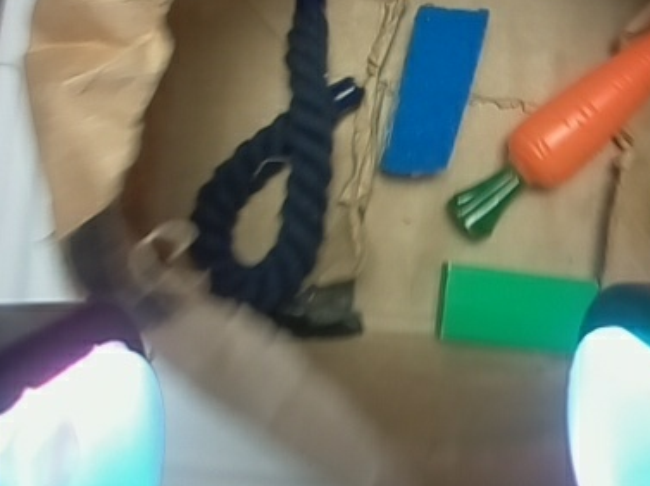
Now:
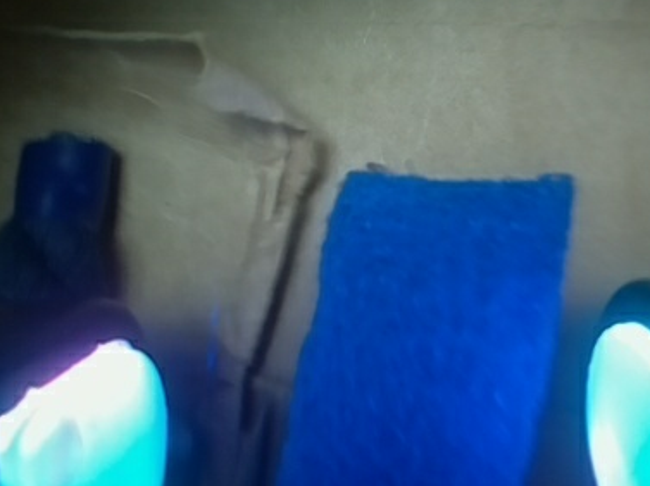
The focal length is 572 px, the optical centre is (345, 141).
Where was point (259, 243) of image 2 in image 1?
[385, 29]
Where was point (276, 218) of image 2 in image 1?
[392, 21]
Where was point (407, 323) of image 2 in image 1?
[440, 44]
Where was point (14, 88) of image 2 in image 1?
out of view
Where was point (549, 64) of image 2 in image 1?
out of view
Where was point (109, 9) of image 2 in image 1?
out of view
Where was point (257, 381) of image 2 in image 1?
[381, 76]
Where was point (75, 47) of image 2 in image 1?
out of view
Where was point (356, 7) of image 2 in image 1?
out of view
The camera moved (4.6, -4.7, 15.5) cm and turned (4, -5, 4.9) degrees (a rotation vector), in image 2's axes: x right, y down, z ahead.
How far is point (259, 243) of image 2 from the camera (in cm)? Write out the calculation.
In image 1: (385, 29)
Lens distortion: small
Without the rotation = (385, 29) rotated by (-4, 5, -4.9) degrees = (427, 64)
Shift in y = 64 - 243 = -179 px
Pixels from centre = 64 - 141 = -77 px
Depth = (focal length * move down - pixels from centre * move ahead) / shift = (572 * (-4.7) - (-77) * 15.5) / (-179) = (-2688.4 - (-1193.5)) / (-179) = -1494.9 / (-179) = 8.4 cm
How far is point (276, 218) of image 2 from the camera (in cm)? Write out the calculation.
In image 1: (392, 21)
Lens distortion: small
Without the rotation = (392, 21) rotated by (-4, 5, -4.9) degrees = (433, 55)
Shift in y = 55 - 218 = -163 px
Pixels from centre = 55 - 141 = -86 px
Depth = (focal length * move down - pixels from centre * move ahead) / shift = (572 * (-4.7) - (-86) * 15.5) / (-163) = (-2688.4 - (-1333)) / (-163) = -1355.4 / (-163) = 8.3 cm
